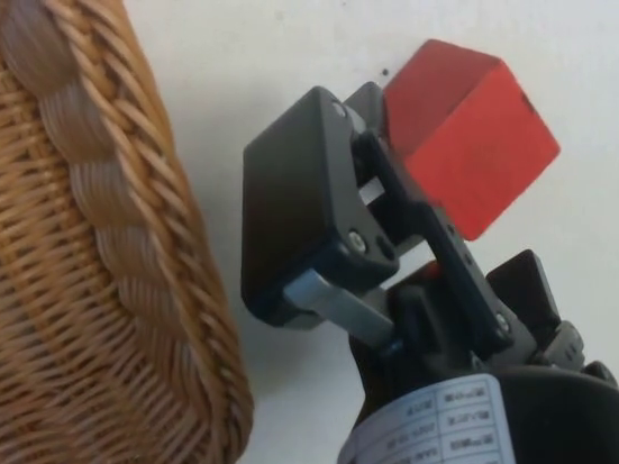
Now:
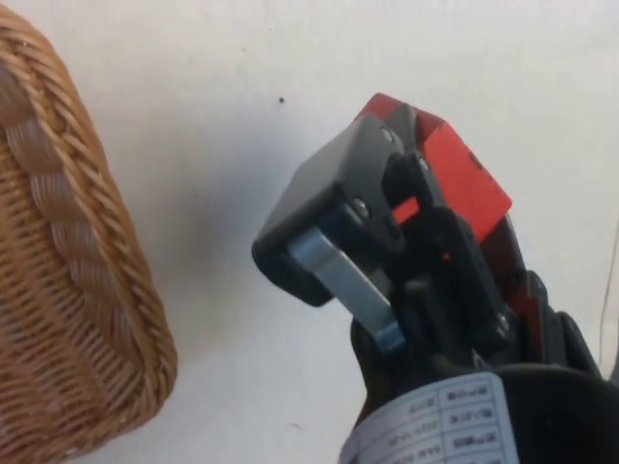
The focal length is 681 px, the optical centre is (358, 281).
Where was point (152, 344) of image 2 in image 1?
[222, 389]
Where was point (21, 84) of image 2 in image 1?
[60, 25]
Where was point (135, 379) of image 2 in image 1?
[198, 432]
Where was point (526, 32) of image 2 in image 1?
out of view
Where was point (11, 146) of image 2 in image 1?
[46, 124]
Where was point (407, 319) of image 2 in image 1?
moved
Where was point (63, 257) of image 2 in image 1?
[110, 273]
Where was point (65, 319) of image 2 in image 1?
[111, 351]
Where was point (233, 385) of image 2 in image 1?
[308, 431]
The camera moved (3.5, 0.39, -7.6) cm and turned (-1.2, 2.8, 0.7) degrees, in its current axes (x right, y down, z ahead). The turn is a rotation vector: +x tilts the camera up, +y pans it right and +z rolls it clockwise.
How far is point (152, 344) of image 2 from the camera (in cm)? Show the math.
Match in image 1: (222, 389)
Lens distortion: small
With the camera's turn undone = (222, 389) rotated by (1.2, -2.8, -0.7) degrees = (189, 377)
Shift in x = 189 - 152 = 37 px
Pixels from centre = 189 - 358 = -169 px
Depth = (focal length · move right - pixels from centre · move ahead) / shift = (681 · 3.5 - (-169) · (-7.6)) / 37 = (2383.5 - 1284.4) / 37 = 1099.1 / 37 = 29.7 cm
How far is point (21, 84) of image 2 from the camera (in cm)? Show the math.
Match in image 1: (60, 25)
Lens distortion: small
With the camera's turn undone = (60, 25) rotated by (1.2, -2.8, -0.7) degrees = (13, 6)
Shift in y = 6 - 84 = -78 px
Pixels from centre = 6 - 281 = -275 px
Depth = (focal length · move down - pixels from centre · move ahead) / shift = (681 · 0.39 - (-275) · (-7.6)) / (-78) = (265.59 - 2090) / (-78) = -1824.41 / (-78) = 23.4 cm
